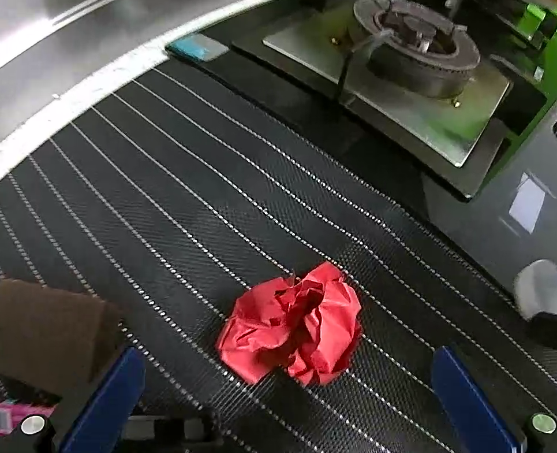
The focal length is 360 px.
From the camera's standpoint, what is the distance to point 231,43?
27.0cm

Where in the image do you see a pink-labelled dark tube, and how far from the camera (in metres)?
[7, 416], 0.111 metres

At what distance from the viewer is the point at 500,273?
197 millimetres

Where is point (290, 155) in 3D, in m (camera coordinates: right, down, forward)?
(0.008, -0.046, 0.226)

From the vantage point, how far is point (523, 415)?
0.063m

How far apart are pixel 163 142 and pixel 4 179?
0.124 metres

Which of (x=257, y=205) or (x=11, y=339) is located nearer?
(x=11, y=339)

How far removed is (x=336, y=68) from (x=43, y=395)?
11.65 inches

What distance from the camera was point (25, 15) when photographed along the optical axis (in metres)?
0.174

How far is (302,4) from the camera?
317mm

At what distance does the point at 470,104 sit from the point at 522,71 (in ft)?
0.603

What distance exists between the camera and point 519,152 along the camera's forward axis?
25.4 cm

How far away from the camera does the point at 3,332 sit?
0.424ft

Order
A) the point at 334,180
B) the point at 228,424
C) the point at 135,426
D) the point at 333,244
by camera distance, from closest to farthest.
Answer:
1. the point at 135,426
2. the point at 228,424
3. the point at 333,244
4. the point at 334,180

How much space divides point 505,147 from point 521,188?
0.041m

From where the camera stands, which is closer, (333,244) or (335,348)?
(335,348)

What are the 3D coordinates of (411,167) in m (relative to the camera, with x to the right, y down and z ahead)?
(0.090, -0.041, 0.228)

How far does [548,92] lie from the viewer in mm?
330

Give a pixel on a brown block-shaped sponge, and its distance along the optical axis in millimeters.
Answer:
(44, 337), 132 millimeters
